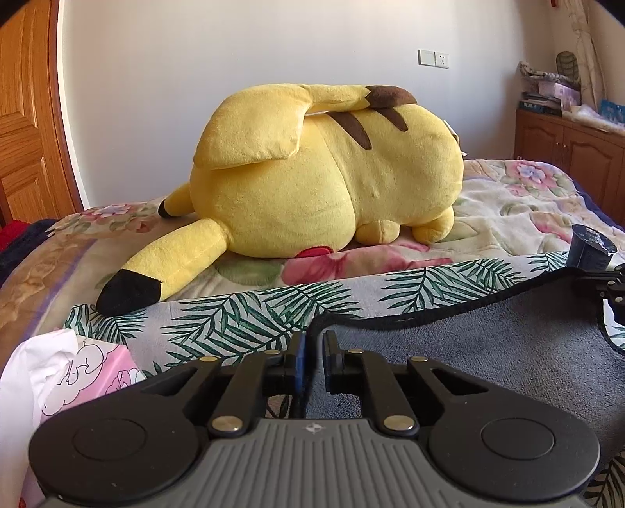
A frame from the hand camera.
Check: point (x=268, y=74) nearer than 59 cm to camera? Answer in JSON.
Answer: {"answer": false}
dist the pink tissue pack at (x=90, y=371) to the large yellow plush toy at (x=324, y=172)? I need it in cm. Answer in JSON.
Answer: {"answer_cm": 30.0}
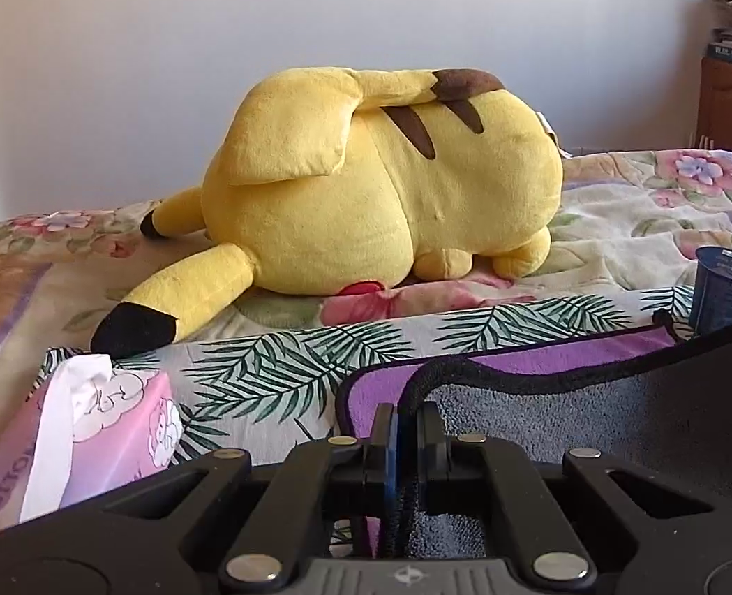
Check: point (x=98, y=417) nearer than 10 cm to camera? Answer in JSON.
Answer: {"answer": false}
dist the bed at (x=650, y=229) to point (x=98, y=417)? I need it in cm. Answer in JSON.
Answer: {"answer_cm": 68.2}
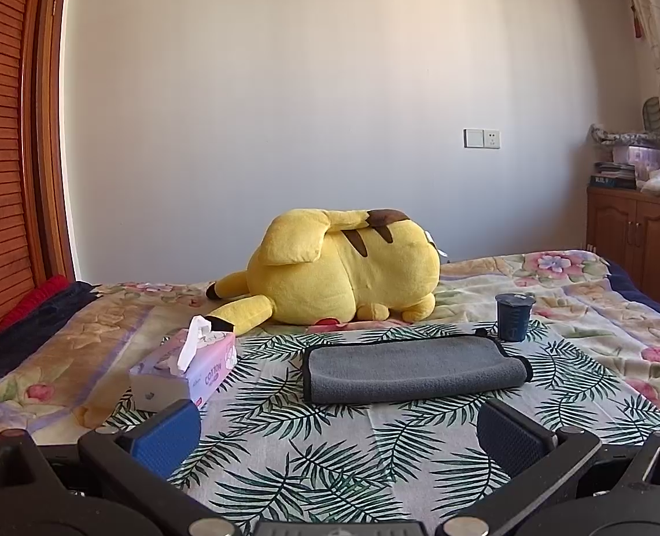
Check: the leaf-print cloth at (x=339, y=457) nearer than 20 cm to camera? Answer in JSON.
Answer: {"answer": false}
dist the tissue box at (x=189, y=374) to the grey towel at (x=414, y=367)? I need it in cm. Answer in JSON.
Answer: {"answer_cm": 28.8}
